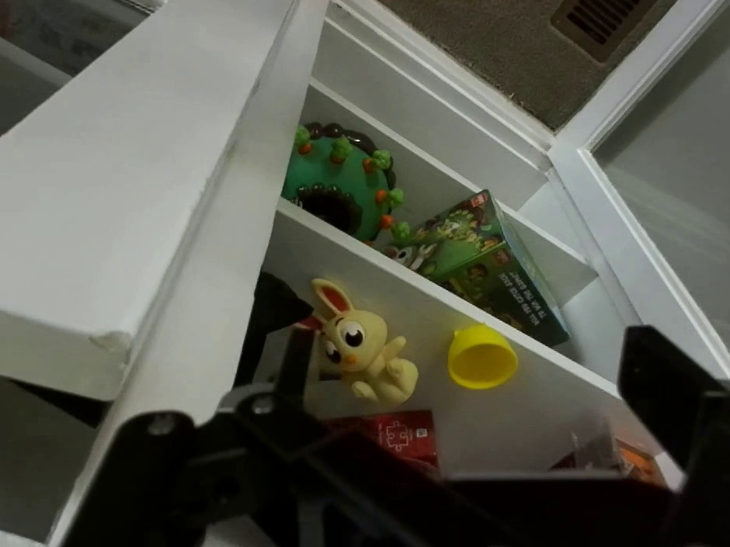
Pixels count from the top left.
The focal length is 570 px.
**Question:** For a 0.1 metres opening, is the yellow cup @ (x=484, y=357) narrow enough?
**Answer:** Yes.

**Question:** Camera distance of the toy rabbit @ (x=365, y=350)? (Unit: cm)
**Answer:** 47.2 centimetres.

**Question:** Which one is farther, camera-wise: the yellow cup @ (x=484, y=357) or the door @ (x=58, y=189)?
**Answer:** The yellow cup.

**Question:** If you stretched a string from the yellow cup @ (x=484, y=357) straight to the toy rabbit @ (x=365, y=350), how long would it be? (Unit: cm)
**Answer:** 10.9 centimetres.

